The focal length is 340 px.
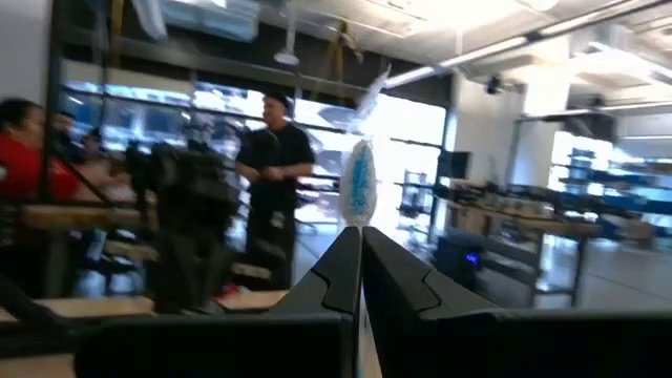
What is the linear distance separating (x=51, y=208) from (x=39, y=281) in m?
0.293

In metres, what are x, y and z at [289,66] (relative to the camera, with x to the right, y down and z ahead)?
(-0.566, -1.488, 4.272)

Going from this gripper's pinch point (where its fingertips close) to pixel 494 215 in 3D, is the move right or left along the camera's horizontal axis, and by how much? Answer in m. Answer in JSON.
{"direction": "right", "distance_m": 1.485}

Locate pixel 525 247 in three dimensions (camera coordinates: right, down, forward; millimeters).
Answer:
(1754, 567, 3113)

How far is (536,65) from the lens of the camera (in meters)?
4.672

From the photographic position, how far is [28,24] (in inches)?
106.04

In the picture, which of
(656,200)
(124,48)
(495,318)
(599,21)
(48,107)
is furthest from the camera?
(656,200)

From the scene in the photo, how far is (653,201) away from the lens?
13.210 feet

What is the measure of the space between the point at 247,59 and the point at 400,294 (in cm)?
435.7

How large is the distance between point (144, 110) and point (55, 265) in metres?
2.733

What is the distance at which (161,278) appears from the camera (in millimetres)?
348

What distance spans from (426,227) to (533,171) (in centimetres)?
147.0

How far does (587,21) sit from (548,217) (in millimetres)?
1648

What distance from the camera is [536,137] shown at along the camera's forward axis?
4.149 metres

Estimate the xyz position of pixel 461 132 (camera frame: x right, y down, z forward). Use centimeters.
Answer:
(188.2, -78.1, 504.9)

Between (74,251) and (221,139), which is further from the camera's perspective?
(221,139)

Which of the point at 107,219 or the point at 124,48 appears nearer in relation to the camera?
the point at 107,219

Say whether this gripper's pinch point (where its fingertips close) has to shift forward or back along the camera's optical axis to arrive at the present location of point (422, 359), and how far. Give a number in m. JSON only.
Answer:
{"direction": "back", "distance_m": 0.051}

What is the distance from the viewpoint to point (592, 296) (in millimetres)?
3204

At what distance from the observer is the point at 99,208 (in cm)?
135.4

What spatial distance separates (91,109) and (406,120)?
388.7 cm

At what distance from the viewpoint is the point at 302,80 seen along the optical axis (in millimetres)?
4367

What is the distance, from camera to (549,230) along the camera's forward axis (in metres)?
2.870

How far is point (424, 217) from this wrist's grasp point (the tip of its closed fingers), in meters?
4.767

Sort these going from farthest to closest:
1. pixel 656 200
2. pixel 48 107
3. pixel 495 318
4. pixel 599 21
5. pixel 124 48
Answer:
pixel 656 200
pixel 124 48
pixel 599 21
pixel 48 107
pixel 495 318

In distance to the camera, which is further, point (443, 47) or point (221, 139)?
point (443, 47)

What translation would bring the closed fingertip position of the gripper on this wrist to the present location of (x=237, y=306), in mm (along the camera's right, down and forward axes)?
(-188, 203, 516)
